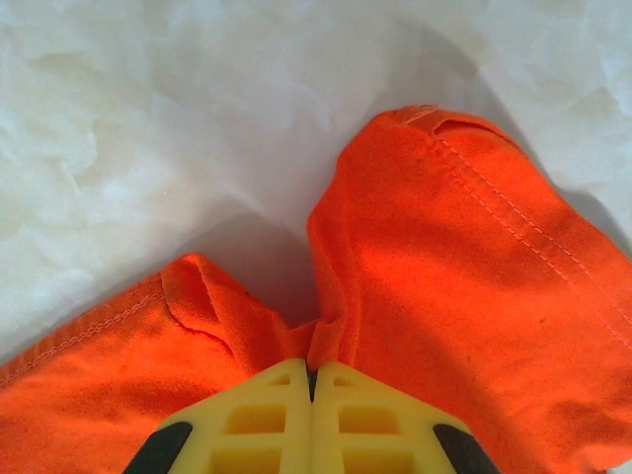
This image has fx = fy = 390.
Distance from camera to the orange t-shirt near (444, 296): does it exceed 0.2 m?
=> No.
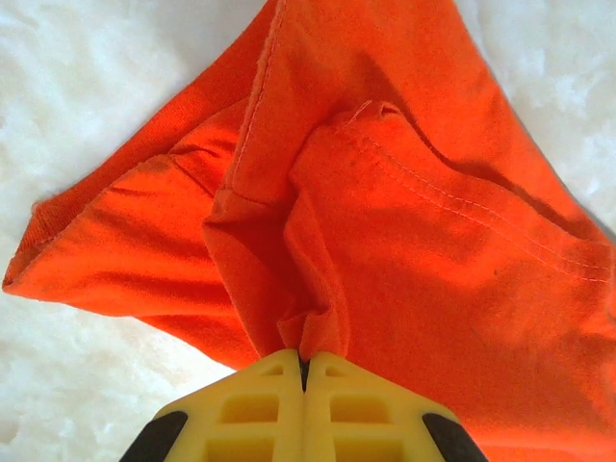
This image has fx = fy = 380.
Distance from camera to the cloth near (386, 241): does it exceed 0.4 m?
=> No.
